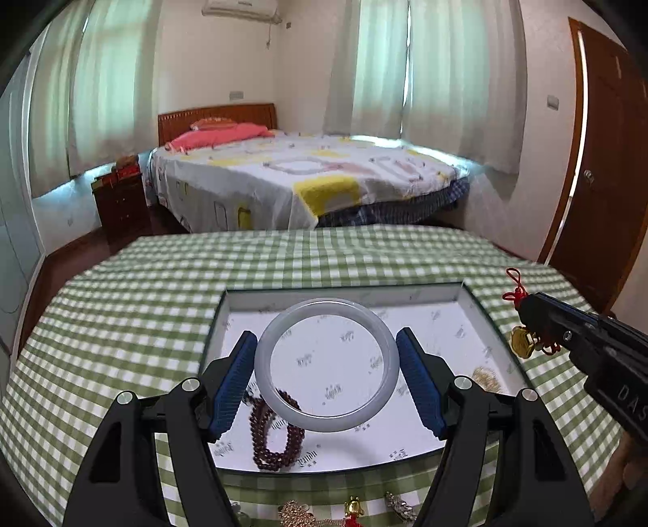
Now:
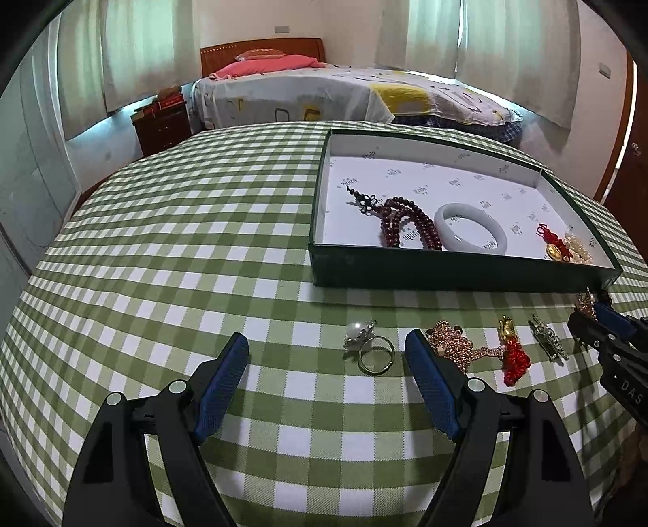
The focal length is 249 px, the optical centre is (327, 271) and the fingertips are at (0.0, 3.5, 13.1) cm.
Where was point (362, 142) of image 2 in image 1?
[257, 297]
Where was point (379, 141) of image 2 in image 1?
[273, 295]
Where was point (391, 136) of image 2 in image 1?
[286, 291]
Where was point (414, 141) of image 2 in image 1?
[309, 293]
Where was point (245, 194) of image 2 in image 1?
[164, 346]
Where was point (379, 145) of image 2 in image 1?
[275, 301]
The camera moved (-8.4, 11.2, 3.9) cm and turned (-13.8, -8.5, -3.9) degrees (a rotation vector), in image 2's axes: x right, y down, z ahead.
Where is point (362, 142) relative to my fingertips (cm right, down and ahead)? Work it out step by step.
Same point in image 1: (257, 297)
Lens distortion: too large to triangulate
Depth by eye ~ 27.0 cm
Right of the camera ~ 4.2 cm
Down from the camera ~ -15.6 cm
From the fingertips = (right, down, depth) - fingertips = (4.2, -15.6, 27.0) - (0.0, 3.5, 13.1) = (4.2, -19.1, 13.9) cm
Between the fingers? no
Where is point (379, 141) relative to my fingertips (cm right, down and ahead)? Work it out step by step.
Same point in image 1: (273, 295)
Lens distortion: too large to triangulate
Depth by eye ~ 26.7 cm
Right of the camera ~ 6.3 cm
Down from the camera ~ -15.7 cm
From the fingertips = (right, down, depth) - fingertips = (6.3, -15.7, 26.7) - (0.0, 3.5, 13.1) = (6.3, -19.2, 13.6) cm
Between the fingers? no
